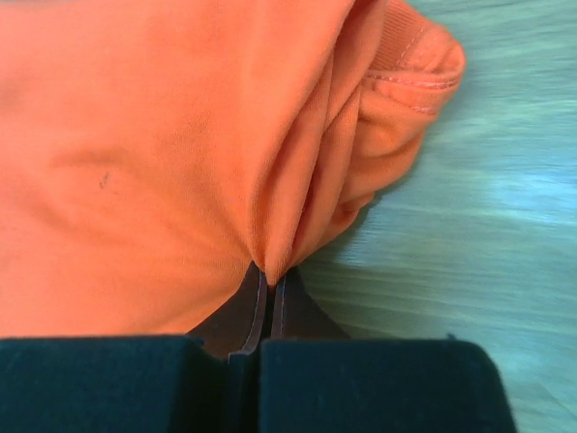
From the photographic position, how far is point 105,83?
5.59 inches

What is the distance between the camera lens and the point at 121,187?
148 millimetres

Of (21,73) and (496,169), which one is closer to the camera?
(496,169)

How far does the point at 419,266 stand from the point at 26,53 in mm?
174

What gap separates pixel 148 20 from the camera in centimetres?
13.4

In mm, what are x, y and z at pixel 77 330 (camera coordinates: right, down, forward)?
(-87, 47, 156)

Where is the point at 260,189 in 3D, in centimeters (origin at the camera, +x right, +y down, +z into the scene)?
(-0.8, -0.8, 11.7)

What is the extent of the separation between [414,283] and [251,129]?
3.12 inches

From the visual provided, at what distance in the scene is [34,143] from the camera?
15.6 cm

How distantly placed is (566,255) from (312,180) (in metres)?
0.085

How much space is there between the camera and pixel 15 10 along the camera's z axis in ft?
0.514

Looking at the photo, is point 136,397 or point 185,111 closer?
point 136,397

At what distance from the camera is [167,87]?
0.436ft

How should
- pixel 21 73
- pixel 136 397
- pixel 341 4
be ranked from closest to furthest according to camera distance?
pixel 136 397, pixel 341 4, pixel 21 73

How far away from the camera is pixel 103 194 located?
151 mm

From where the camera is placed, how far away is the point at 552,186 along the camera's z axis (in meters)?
0.120

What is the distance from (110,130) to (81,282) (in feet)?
0.207

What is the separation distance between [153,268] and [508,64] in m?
0.146

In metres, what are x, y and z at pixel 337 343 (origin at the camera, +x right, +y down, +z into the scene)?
(0.004, 0.011, 0.034)

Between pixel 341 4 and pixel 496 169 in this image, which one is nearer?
pixel 341 4

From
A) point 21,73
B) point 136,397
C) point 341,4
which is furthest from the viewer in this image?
point 21,73

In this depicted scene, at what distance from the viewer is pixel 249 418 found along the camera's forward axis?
6.0 cm
